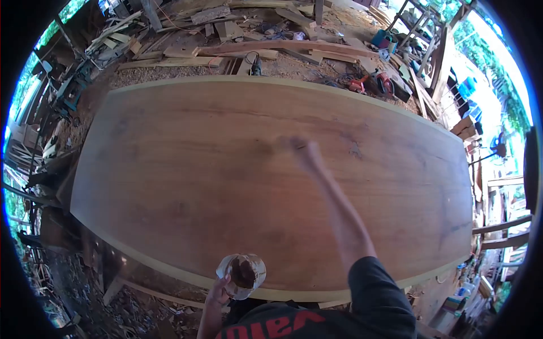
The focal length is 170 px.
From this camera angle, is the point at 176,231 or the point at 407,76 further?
the point at 407,76

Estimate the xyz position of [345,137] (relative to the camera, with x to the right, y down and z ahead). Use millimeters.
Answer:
(285, -126, 622)

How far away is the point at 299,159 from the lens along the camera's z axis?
450mm

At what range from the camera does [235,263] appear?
0.475 metres

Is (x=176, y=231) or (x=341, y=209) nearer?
(x=341, y=209)

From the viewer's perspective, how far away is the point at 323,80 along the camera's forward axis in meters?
1.548

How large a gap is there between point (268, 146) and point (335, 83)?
1.443 m

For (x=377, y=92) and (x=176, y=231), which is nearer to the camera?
(x=176, y=231)

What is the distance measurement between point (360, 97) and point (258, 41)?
162.0 centimetres

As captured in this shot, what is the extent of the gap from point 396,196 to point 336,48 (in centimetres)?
178.6

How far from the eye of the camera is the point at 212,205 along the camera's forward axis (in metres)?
0.527

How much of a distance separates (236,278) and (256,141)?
463mm

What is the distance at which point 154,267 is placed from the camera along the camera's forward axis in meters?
0.441

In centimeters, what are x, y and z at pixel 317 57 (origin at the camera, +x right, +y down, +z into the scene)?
(52.5, -128.8, 163.3)

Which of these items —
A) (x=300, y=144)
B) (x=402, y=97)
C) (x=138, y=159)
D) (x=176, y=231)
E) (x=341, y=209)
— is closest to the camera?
(x=341, y=209)

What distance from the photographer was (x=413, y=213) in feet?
1.763

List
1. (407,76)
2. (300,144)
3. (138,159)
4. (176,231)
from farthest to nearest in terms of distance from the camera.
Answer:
(407,76) → (138,159) → (176,231) → (300,144)

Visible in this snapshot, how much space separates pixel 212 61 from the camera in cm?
160.5

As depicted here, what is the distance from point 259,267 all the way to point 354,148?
20.97 inches

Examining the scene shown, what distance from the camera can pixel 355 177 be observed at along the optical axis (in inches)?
23.04

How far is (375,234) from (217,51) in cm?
219.0

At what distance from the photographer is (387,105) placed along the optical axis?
62.9 centimetres

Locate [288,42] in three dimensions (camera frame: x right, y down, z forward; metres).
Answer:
(0.188, -1.451, 1.576)
